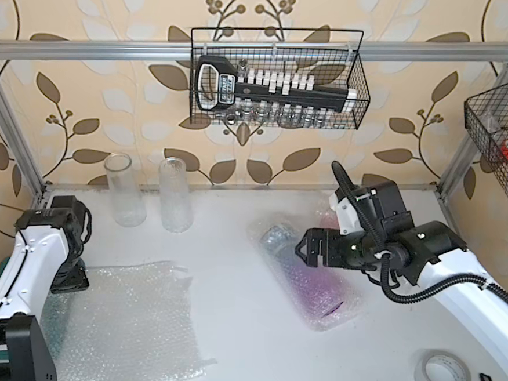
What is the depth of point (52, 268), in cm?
58.6
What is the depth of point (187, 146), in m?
1.156
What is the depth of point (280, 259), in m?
0.972
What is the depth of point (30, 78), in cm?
101.5
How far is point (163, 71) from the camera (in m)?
0.990
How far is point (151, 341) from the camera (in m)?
0.884
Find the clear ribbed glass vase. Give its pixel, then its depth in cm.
(177, 214), 114.9 cm
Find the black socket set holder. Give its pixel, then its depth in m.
(219, 82), 0.854 m
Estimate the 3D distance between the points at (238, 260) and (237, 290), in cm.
8.9
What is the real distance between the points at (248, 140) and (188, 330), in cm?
52.5
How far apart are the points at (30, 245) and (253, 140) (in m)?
0.715
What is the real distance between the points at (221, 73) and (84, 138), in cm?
47.7
